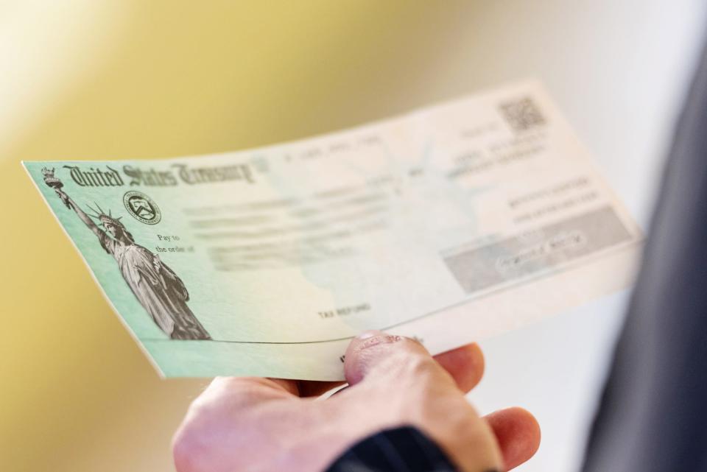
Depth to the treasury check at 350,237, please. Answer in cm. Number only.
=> 32.4
